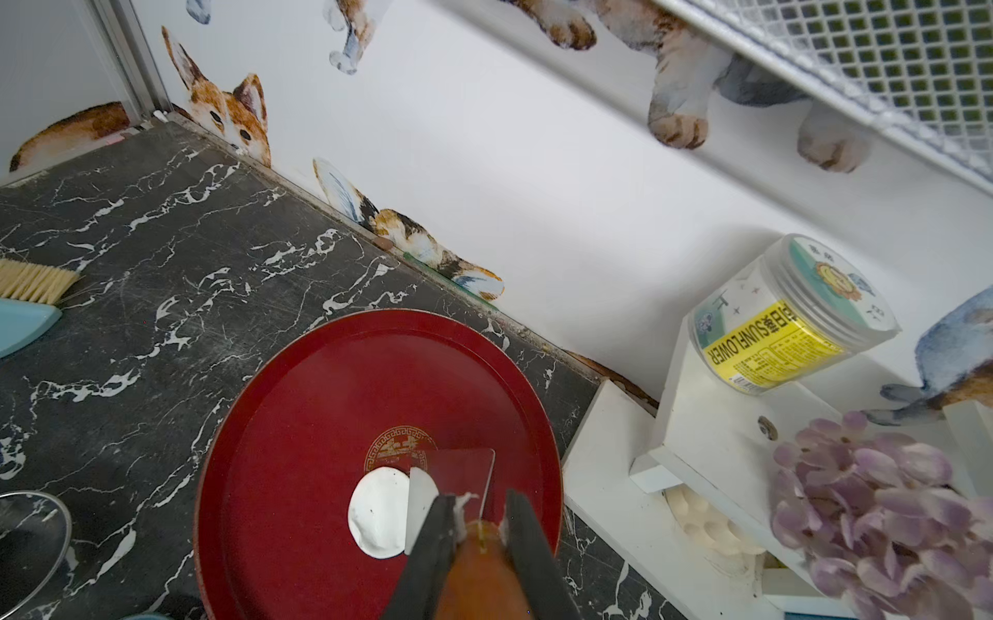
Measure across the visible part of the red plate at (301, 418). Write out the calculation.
Actual size ≈ 30.8 cm
Opposite edges: (205, 464), (559, 464)
Apparent size = 559 - 205 = 354 px
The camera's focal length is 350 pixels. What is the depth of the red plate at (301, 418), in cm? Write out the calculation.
Distance = focal length * actual size / apparent size = 350 * 30.8 / 354 = 30.5 cm
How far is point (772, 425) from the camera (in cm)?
26.9
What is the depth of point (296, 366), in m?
0.35
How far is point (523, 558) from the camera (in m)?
0.07
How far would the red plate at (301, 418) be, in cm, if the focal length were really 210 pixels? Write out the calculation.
Distance = focal length * actual size / apparent size = 210 * 30.8 / 354 = 18.3 cm
